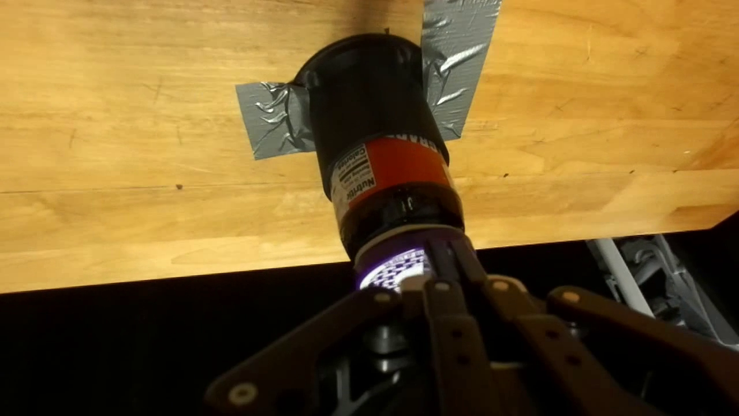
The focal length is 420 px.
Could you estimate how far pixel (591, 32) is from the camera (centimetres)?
28.8

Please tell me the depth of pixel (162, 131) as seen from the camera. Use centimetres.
28.2

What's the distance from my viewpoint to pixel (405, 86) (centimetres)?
25.2

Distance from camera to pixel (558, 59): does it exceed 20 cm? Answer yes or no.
Yes.

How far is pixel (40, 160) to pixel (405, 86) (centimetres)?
24.4

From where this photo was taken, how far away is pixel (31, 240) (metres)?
0.346

